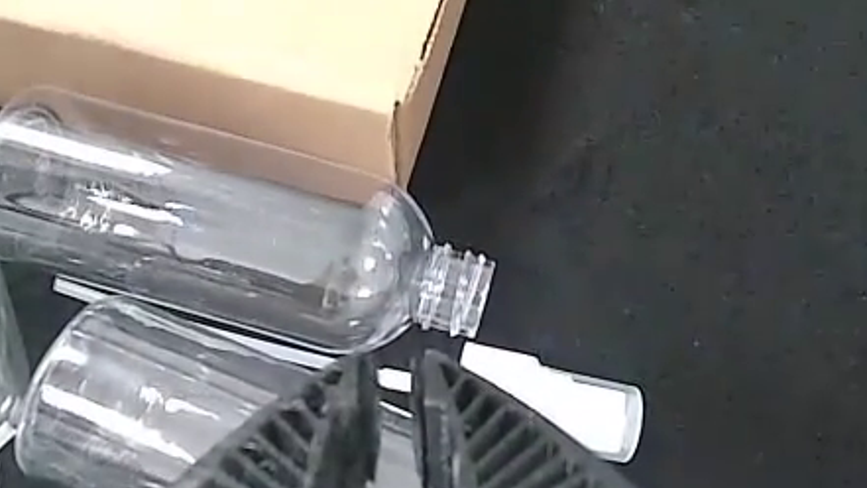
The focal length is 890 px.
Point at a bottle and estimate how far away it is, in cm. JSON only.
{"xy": [173, 213], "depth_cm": 17.9}
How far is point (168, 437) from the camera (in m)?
0.17
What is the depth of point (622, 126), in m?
0.24
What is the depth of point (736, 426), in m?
0.21
